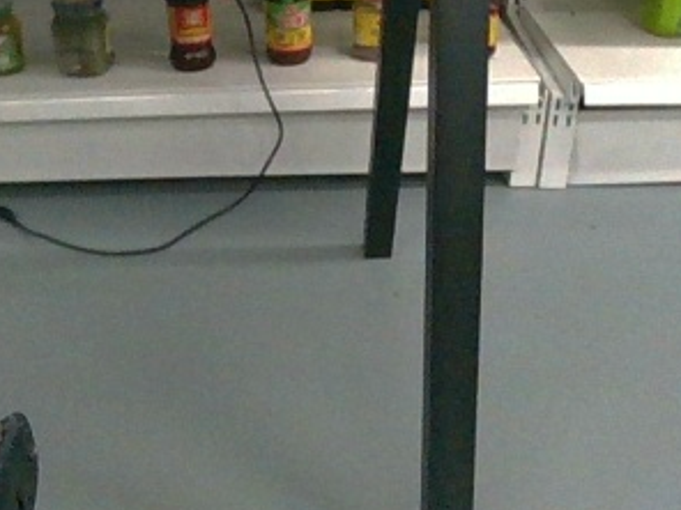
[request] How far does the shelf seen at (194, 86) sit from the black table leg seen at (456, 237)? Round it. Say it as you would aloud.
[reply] Seventy-two centimetres.
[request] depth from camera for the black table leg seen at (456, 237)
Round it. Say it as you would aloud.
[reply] Sixty-five centimetres.
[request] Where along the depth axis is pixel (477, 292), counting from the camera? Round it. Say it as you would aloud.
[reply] Sixty-seven centimetres.
